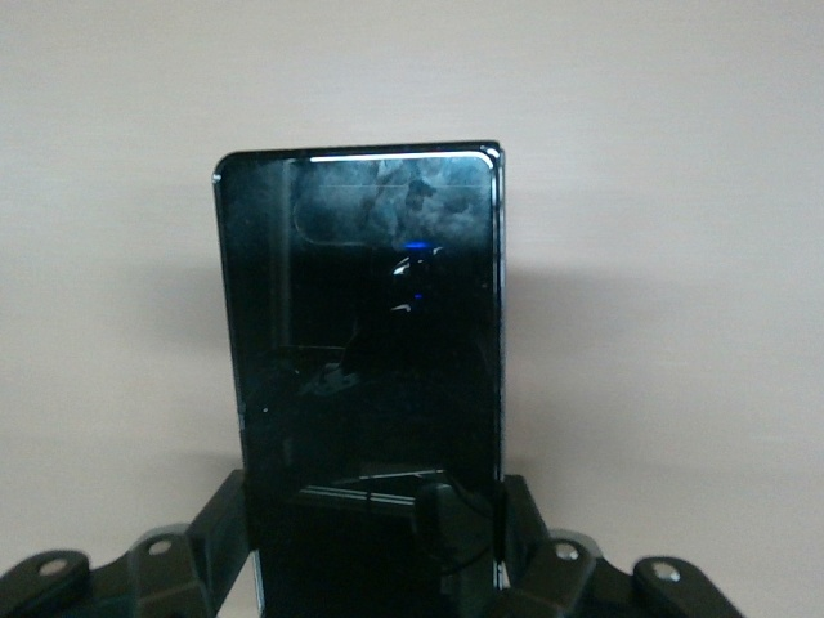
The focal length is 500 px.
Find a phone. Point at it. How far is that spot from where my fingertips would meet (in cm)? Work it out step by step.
Where the fingertips would meet: at (382, 492), depth: about 16.4 cm
Phone: at (362, 251), depth: about 12.6 cm
Ahead = object depth - fingertip depth = 12.6 - 16.4 = -3.8 cm
Right of the fingertips: about -0.3 cm
Down from the fingertips: about -7.5 cm
Total distance = sqrt(ahead^2 + right^2 + down^2) = sqrt((-3.8)^2 + (-0.3)^2 + (-7.5)^2) = 8.4 cm
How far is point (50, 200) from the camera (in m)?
0.172
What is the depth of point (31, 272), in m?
0.176
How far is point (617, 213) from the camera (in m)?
0.166
